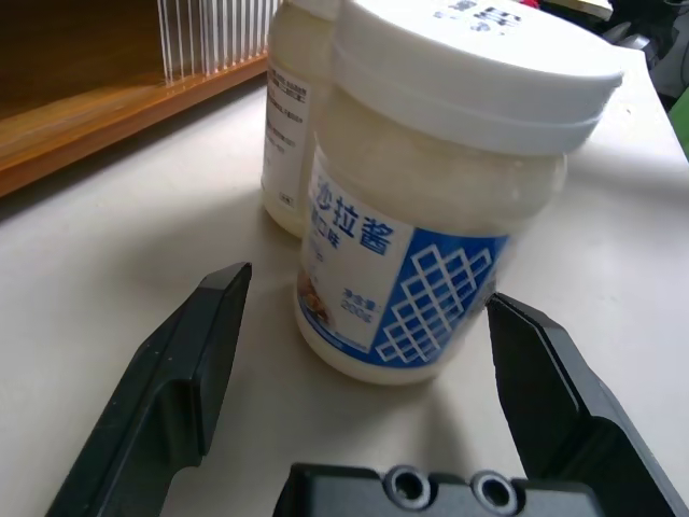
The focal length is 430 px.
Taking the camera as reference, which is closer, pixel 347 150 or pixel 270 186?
pixel 347 150

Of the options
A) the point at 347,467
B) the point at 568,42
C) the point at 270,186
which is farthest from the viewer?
the point at 270,186

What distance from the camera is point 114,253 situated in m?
0.153

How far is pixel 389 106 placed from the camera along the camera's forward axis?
7.9 centimetres

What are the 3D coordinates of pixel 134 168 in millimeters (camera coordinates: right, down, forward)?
(-95, -41, 190)

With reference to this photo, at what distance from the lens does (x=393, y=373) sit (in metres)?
0.119

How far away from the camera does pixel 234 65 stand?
0.793 feet

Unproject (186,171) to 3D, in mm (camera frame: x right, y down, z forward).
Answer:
(-73, -41, 196)

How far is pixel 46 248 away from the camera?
150mm

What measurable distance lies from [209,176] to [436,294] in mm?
136

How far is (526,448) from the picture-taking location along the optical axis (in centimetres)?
8.7

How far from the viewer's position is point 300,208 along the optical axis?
15.7 centimetres

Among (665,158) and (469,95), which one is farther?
(665,158)

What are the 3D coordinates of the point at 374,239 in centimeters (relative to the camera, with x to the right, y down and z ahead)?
(0.6, -0.4, 9.3)

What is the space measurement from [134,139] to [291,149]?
105mm

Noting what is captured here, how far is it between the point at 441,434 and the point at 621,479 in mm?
57

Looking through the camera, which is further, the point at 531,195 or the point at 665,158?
the point at 665,158

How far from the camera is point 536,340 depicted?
0.086 m

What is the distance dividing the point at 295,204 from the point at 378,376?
0.233 feet

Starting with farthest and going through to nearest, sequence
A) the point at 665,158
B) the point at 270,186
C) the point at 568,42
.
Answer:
1. the point at 665,158
2. the point at 270,186
3. the point at 568,42

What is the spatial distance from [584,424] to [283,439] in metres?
0.072

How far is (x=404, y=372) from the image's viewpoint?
0.389 ft
